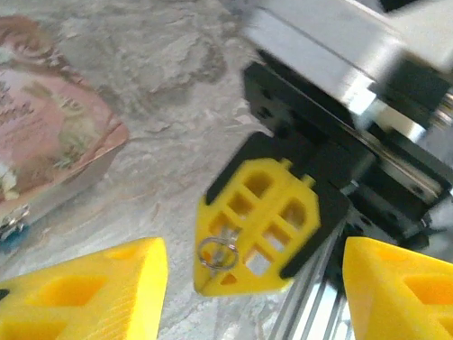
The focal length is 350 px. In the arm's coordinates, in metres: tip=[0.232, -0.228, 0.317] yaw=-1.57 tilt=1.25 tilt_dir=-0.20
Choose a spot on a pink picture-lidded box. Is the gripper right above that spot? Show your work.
Pink picture-lidded box: pixel (21, 114)
Where the gripper would land: below the image
Offset right in the image ≈ -0.109 m
Offset up in the image ≈ 0.175 m
Image right, in the arm's axes = (cos(yaw), sin(yaw)) = (cos(-1.57), sin(-1.57)) = (0.001, -1.000)
Image up, in the arm's axes = (-sin(yaw), cos(yaw)) = (1.000, 0.001)
Move = offset right · image right + offset up · image up = -0.109 · (0.001, -1.000) + 0.175 · (1.000, 0.001) = (0.175, 0.109) m
New position = tip + move = (0.232, -0.228) + (0.175, 0.109) = (0.407, -0.119) m
Distance to move = √(0.175² + 0.109²) = 0.206 m
Lined up (within 0.02 m)? 0.206 ≥ 0.02, so no
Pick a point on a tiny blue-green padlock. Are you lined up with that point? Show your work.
Tiny blue-green padlock: pixel (10, 230)
Where the gripper would land: below the image
Offset right in the image ≈ -0.078 m
Offset up in the image ≈ 0.089 m
Image right, in the arm's axes = (cos(yaw), sin(yaw)) = (cos(-1.57), sin(-1.57)) = (0.001, -1.000)
Image up, in the arm's axes = (-sin(yaw), cos(yaw)) = (1.000, 0.001)
Move = offset right · image right + offset up · image up = -0.078 · (0.001, -1.000) + 0.089 · (1.000, 0.001) = (0.089, 0.078) m
New position = tip + move = (0.232, -0.228) + (0.089, 0.078) = (0.321, -0.150) m
Distance to move = √(0.089² + 0.078²) = 0.118 m
Lined up (within 0.02 m)? 0.118 ≥ 0.02, so no
